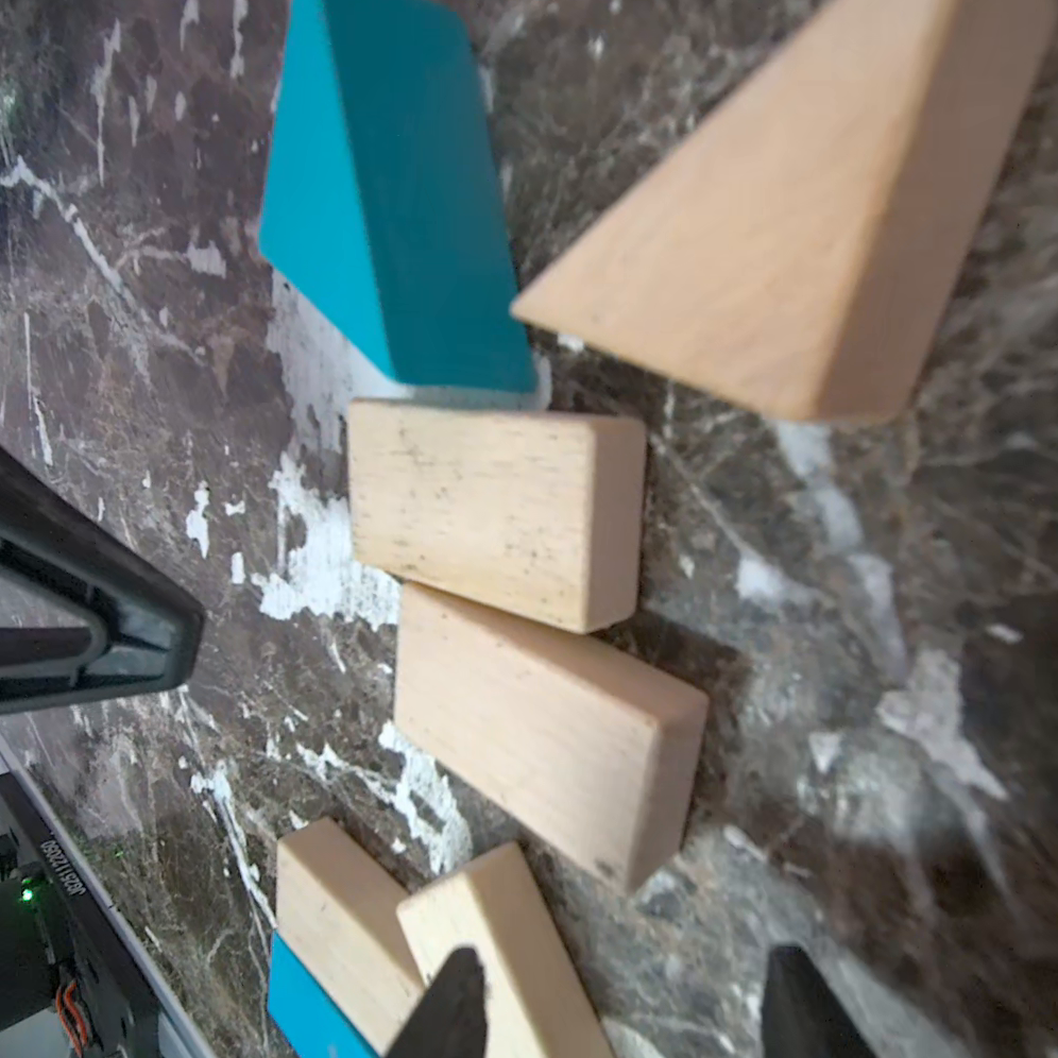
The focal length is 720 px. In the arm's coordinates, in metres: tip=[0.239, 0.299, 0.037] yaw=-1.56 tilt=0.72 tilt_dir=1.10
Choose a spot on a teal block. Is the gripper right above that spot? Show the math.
Teal block: at (382, 224)
Spot straight below the gripper: (724, 899)
Gap right in the image ≈ -0.040 m
Gap up in the image ≈ 0.095 m
Image right, in the arm's axes = (cos(yaw), sin(yaw)) = (cos(-1.56), sin(-1.56)) = (0.011, -1.000)
Image up, in the arm's axes = (-sin(yaw), cos(yaw)) = (1.000, 0.011)
Move = gap right * image right + gap up * image up = -0.040 * (0.011, -1.000) + 0.095 * (1.000, 0.011) = (0.095, 0.041) m
Goal = tip + move = (0.239, 0.299) + (0.095, 0.041) = (0.334, 0.340) m
Length of the move = sqrt(0.095^2 + 0.041^2) = 0.103 m
Lined up (within 0.02 m)? 0.103 >= 0.02, so no
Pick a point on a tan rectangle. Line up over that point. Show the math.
Tan rectangle: at (495, 504)
Spot straight below the gripper: (724, 899)
Gap right in the image ≈ -0.032 m
Gap up in the image ≈ 0.059 m
Image right, in the arm's axes = (cos(yaw), sin(yaw)) = (cos(-1.56), sin(-1.56)) = (0.011, -1.000)
Image up, in the arm's axes = (-sin(yaw), cos(yaw)) = (1.000, 0.011)
Move = gap right * image right + gap up * image up = -0.032 * (0.011, -1.000) + 0.059 * (1.000, 0.011) = (0.059, 0.033) m
Goal = tip + move = (0.239, 0.299) + (0.059, 0.033) = (0.298, 0.332) m
Length of the move = sqrt(0.059^2 + 0.033^2) = 0.068 m
Lined up already (within 0.02 m)? 0.068 >= 0.02, so no
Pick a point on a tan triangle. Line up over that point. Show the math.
Tan triangle: at (765, 277)
Spot straight below the gripper: (724, 899)
Gap right in the image ≈ 0.021 m
Gap up in the image ≈ 0.081 m
Image right, in the arm's axes = (cos(yaw), sin(yaw)) = (cos(-1.56), sin(-1.56)) = (0.011, -1.000)
Image up, in the arm's axes = (-sin(yaw), cos(yaw)) = (1.000, 0.011)
Move = gap right * image right + gap up * image up = 0.021 * (0.011, -1.000) + 0.081 * (1.000, 0.011) = (0.081, -0.020) m
Goal = tip + move = (0.239, 0.299) + (0.081, -0.020) = (0.320, 0.279) m
Length of the move = sqrt(0.081^2 + (-0.020)^2) = 0.083 m
Lined up already (within 0.02 m)? 0.083 >= 0.02, so no
